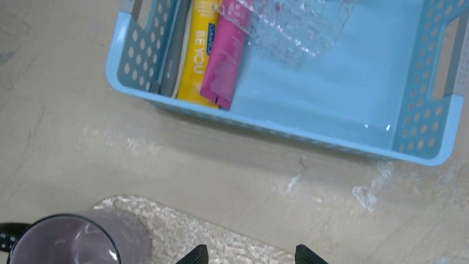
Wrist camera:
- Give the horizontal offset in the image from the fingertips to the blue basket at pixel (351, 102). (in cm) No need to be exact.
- 11 centimetres right.
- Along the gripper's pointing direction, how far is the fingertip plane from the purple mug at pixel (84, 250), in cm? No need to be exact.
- 10 centimetres.
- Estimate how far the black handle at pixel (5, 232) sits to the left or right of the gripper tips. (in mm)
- 203 millimetres left.
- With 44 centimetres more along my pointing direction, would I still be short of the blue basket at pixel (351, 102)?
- No.
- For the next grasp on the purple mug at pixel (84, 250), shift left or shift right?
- Left.
